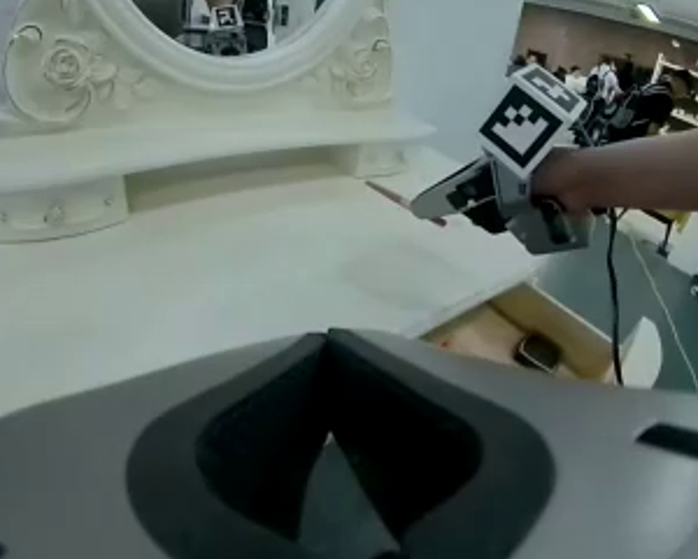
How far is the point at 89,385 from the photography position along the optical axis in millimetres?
262

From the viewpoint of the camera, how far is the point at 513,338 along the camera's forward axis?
0.59 meters

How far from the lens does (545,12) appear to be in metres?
3.91

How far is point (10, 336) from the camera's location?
261 mm

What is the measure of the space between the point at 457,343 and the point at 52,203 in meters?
0.58

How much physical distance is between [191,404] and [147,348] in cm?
27.4

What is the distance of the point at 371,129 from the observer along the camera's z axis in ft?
1.91

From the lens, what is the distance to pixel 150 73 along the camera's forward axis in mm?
382

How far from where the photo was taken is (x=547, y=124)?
24.7 centimetres

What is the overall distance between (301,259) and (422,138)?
0.38 meters

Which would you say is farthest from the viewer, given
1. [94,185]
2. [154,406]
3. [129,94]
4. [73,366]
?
[129,94]

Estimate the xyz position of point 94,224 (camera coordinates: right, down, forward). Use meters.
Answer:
(-0.314, -0.049, 0.375)

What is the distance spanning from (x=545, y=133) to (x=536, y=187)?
52 millimetres

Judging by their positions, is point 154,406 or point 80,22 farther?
point 80,22

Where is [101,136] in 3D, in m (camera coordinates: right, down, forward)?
(-0.336, -0.172, 0.380)

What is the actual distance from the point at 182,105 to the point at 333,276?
1.099 feet

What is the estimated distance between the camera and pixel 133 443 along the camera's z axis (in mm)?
61

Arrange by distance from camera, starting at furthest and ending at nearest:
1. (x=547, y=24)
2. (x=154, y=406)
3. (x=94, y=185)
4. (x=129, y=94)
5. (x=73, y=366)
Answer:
(x=547, y=24) > (x=129, y=94) > (x=94, y=185) > (x=73, y=366) > (x=154, y=406)

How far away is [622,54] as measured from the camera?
140.54 inches

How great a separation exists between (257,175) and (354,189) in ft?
0.56

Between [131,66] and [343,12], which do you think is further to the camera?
[343,12]

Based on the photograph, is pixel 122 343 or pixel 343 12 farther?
pixel 343 12

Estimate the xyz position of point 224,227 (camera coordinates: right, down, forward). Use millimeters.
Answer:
(-165, -64, 451)
